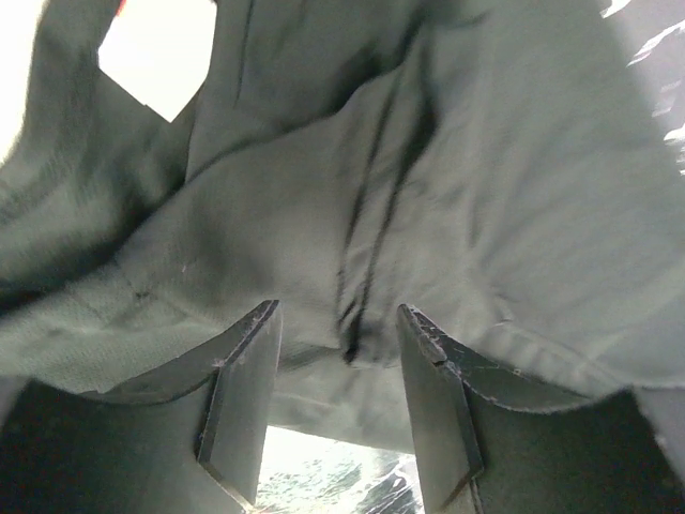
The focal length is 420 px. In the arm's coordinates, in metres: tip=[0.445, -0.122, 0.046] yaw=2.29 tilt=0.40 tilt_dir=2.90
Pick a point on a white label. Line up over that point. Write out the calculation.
White label: at (155, 50)
Going straight down, the gripper lands at: (315, 266)
Offset right in the picture ≈ -0.042 m
Offset up in the picture ≈ 0.083 m
Picture right, in the arm's axes = (cos(yaw), sin(yaw)) = (cos(2.29), sin(2.29)) = (-0.659, 0.752)
Picture up, in the arm's axes = (-sin(yaw), cos(yaw)) = (-0.752, -0.659)
Move = offset right · picture right + offset up · picture up = -0.042 · (-0.659, 0.752) + 0.083 · (-0.752, -0.659) = (-0.035, -0.086) m
Target = tip + move = (0.445, -0.122) + (-0.035, -0.086) = (0.410, -0.208) m
Distance to move = √((-0.035)² + (-0.086)²) = 0.093 m
Already lined up (within 0.02 m)? 0.093 ≥ 0.02, so no
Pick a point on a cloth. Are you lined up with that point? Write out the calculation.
Cloth: at (462, 161)
Going straight down, the gripper lands at: (315, 266)
Offset right in the picture ≈ 0.057 m
Offset up in the picture ≈ 0.042 m
Picture right, in the arm's axes = (cos(yaw), sin(yaw)) = (cos(2.29), sin(2.29)) = (-0.659, 0.752)
Picture up, in the arm's axes = (-sin(yaw), cos(yaw)) = (-0.752, -0.659)
Move = offset right · picture right + offset up · picture up = 0.057 · (-0.659, 0.752) + 0.042 · (-0.752, -0.659) = (-0.069, 0.015) m
Target = tip + move = (0.445, -0.122) + (-0.069, 0.015) = (0.376, -0.107) m
Distance to move = √((-0.069)² + 0.015²) = 0.071 m
Lined up (within 0.02 m)? 0.071 ≥ 0.02, so no
